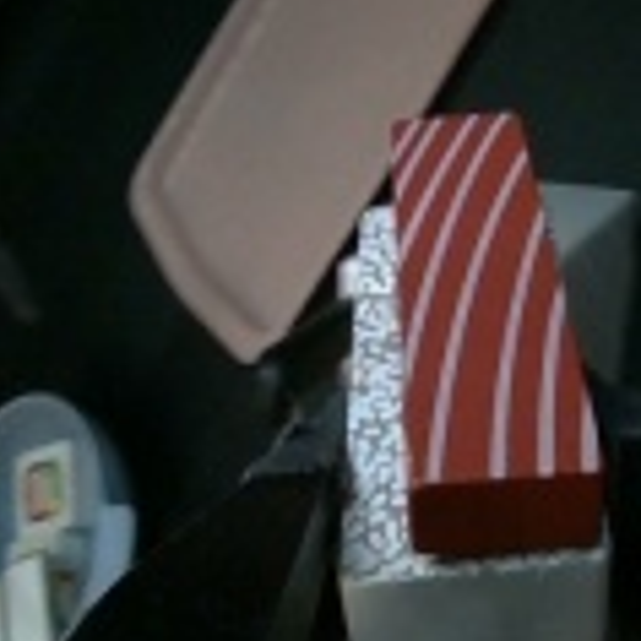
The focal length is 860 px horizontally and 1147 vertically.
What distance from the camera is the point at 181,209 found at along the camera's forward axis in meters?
0.552

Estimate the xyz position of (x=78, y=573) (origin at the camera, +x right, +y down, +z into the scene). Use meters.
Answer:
(-0.128, 0.101, 0.474)

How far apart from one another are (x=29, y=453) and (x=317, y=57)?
247mm

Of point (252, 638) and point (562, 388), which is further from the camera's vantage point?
point (562, 388)

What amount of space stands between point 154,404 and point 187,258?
0.068 meters

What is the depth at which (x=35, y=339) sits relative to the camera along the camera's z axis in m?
0.597

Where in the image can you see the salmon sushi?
(469, 328)

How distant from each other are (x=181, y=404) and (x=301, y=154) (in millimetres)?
130

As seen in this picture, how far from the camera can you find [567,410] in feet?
0.341

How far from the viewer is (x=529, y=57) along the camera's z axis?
442 millimetres

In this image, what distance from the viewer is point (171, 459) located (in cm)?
50.6

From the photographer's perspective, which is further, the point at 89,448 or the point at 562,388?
the point at 89,448

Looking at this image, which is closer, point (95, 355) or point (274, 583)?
point (274, 583)

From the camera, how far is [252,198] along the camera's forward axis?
0.522 metres

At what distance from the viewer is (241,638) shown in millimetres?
81

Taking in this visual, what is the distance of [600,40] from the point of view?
0.422m

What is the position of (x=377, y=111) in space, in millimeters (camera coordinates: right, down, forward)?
(33, -90, 489)

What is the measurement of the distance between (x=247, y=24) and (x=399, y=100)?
131 millimetres
